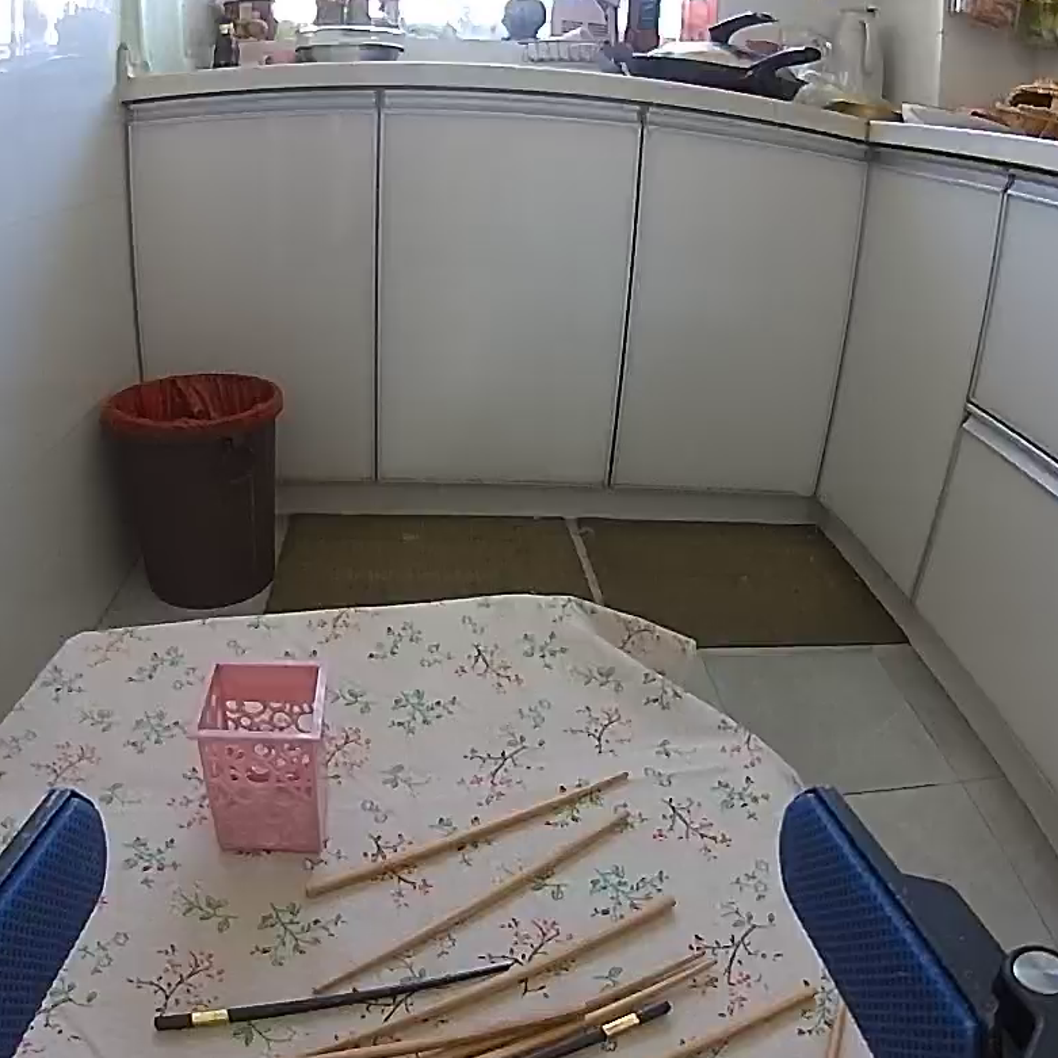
If the two vertical halves of the frame changed places, would the pink lattice basket at [255, 748] be found to the left of the centre line? Answer in JSON. -> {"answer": "no"}
Viewed in portrait after an anticlockwise quarter-turn, does the pink lattice basket at [255, 748] lie toward the bottom or top? Answer in JSON. -> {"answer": "bottom"}
